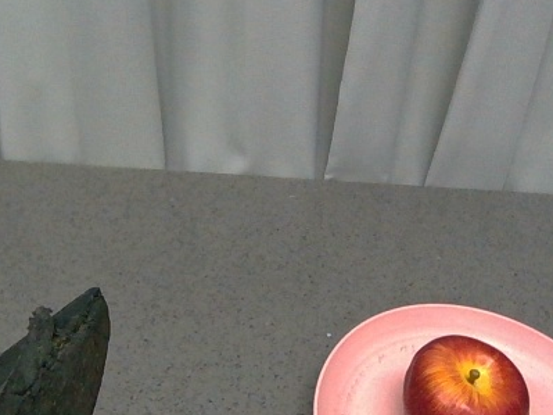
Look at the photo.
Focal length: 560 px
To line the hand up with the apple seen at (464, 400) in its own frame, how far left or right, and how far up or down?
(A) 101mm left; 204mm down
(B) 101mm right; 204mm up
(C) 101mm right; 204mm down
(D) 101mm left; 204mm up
(C) 101mm right; 204mm down

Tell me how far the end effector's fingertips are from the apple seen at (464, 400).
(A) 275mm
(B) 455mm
(A) 275mm

